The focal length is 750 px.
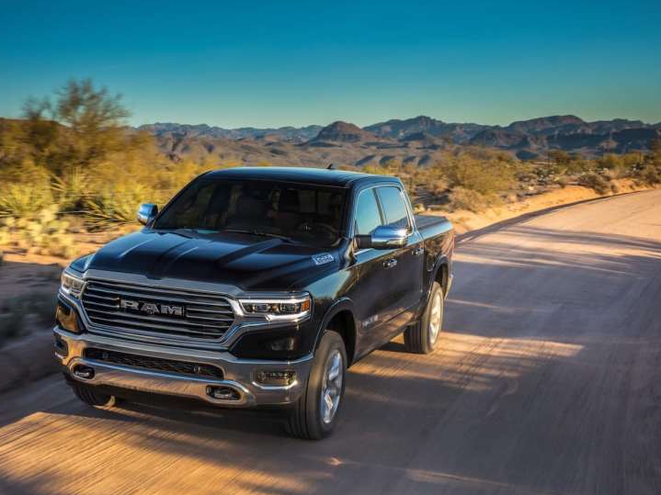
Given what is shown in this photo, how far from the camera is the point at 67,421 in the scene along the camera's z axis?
5.34 metres

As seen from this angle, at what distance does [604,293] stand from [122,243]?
27.0 feet

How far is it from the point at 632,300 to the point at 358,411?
20.9 ft

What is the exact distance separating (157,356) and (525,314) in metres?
6.25

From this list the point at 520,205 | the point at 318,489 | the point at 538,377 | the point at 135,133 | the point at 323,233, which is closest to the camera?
the point at 318,489

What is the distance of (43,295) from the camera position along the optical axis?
8.72 meters

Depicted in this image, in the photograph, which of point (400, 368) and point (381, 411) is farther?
point (400, 368)

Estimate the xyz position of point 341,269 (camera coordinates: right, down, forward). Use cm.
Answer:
(8, 16, 540)

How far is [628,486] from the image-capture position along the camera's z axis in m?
4.70

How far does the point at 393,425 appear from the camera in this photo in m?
5.62

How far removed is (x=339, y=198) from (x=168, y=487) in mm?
2666

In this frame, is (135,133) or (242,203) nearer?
(242,203)

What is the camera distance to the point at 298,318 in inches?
186

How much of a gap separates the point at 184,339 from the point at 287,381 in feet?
2.26

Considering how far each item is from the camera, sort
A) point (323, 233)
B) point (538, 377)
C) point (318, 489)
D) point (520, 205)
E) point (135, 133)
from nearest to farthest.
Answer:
point (318, 489)
point (323, 233)
point (538, 377)
point (135, 133)
point (520, 205)

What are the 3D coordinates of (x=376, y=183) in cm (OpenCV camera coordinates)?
(41, -58, 677)

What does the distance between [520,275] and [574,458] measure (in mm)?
7623

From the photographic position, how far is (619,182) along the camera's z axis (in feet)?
146

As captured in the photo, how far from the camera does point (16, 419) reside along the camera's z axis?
17.7 feet

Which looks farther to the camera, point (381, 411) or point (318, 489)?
point (381, 411)

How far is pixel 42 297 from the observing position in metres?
8.59

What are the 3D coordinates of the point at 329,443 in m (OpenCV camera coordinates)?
(-0.01, 1.36, 5.23)

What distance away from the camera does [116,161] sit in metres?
18.1
